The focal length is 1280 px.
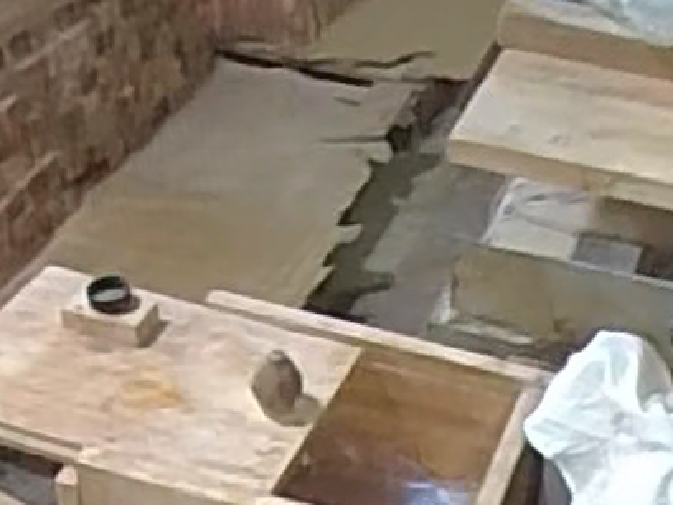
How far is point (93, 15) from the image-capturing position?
1840mm

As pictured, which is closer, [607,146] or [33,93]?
[607,146]

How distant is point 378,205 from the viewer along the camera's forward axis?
2061 millimetres

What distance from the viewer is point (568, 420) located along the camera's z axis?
79.8 centimetres

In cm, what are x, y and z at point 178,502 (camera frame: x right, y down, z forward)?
(-9.5, 15.5, 82.4)

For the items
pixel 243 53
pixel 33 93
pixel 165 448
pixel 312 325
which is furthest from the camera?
pixel 243 53

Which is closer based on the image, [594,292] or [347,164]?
[594,292]

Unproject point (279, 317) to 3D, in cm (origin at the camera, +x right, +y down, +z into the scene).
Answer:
(-3.9, 4.7, 94.7)

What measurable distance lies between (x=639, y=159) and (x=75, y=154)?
4.222 ft

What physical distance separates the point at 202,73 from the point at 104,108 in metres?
0.217

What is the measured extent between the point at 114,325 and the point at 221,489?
170 millimetres

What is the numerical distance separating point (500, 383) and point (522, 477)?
84mm

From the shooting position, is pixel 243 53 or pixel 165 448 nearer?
pixel 165 448

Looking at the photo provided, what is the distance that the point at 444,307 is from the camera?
937 mm

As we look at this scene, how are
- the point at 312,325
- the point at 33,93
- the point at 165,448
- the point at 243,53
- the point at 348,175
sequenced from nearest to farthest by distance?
the point at 165,448, the point at 312,325, the point at 33,93, the point at 348,175, the point at 243,53

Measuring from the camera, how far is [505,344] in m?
0.923

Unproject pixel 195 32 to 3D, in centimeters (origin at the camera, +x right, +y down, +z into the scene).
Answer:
(-23.3, -37.6, 225.4)

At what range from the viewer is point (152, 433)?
860 mm

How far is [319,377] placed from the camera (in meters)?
0.902

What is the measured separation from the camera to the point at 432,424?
3.083 feet

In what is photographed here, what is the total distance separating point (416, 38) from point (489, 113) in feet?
5.558

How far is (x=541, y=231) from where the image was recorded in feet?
3.466

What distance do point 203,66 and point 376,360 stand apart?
145.9cm
